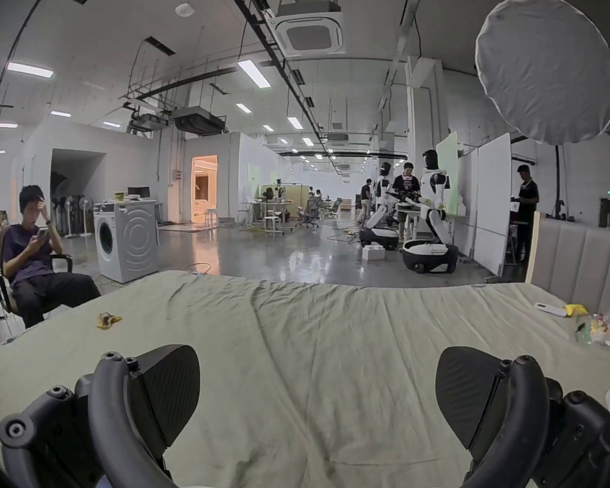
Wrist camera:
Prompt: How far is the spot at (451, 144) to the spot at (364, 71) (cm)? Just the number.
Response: 387.8

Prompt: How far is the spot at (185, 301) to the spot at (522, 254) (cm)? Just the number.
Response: 463.4

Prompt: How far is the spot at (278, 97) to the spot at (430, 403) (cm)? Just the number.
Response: 787.7

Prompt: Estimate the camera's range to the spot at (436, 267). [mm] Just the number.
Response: 2508

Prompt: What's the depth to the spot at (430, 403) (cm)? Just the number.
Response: 33.2

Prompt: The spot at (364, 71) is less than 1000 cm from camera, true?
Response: Yes

